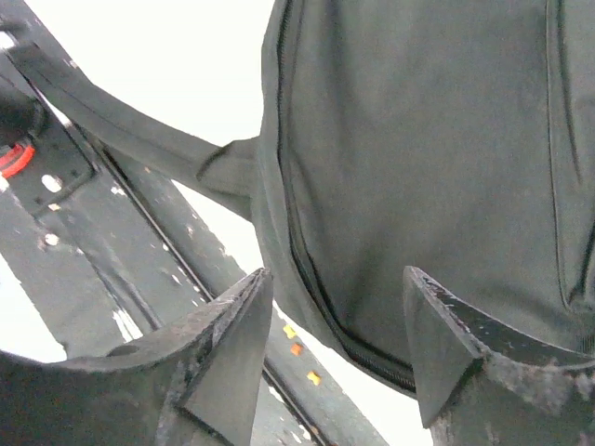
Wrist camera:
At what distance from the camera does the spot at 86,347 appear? Somewhere near 35.3 centimeters.
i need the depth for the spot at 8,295 38.2 centimeters, roughly.
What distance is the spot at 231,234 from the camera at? I'd say 36.7 centimeters.
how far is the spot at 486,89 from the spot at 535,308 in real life Around 14.8 centimeters.
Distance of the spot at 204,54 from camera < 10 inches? no
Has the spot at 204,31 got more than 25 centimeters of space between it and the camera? yes
